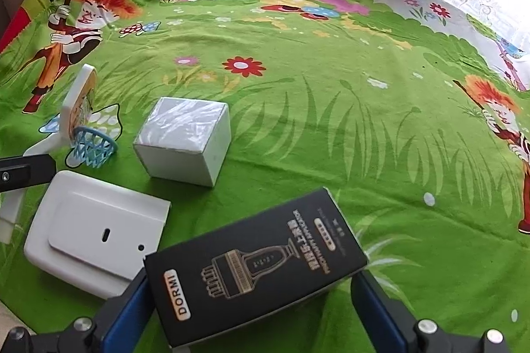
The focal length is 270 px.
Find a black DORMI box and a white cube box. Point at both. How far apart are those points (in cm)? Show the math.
Black DORMI box: pixel (252, 260), depth: about 9.6 cm
White cube box: pixel (186, 140), depth: about 13.1 cm
Difference across the image: about 6.3 cm
Depth difference = 13.1 - 9.6 = 3.5 cm
Total distance = sqrt(difference across the image^2 + depth difference^2) = sqrt(6.3^2 + 3.5^2) = 7.2 cm
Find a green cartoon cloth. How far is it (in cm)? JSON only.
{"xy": [339, 123], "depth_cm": 18.5}
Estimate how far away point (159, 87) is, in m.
0.205
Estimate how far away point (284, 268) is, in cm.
9.4
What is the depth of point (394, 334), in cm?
6.8
